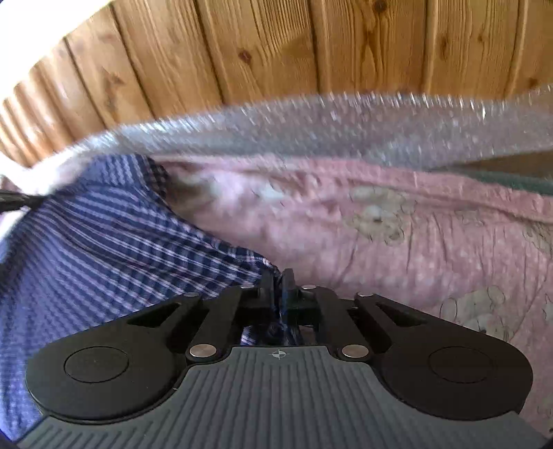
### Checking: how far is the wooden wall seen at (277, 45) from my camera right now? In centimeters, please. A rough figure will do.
18 centimeters

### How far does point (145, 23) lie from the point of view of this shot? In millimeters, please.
167 millimeters

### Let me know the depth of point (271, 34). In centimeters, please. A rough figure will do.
17 centimeters

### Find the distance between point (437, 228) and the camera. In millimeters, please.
166 millimeters

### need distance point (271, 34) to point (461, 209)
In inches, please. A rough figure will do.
8 inches

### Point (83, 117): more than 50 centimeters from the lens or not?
no

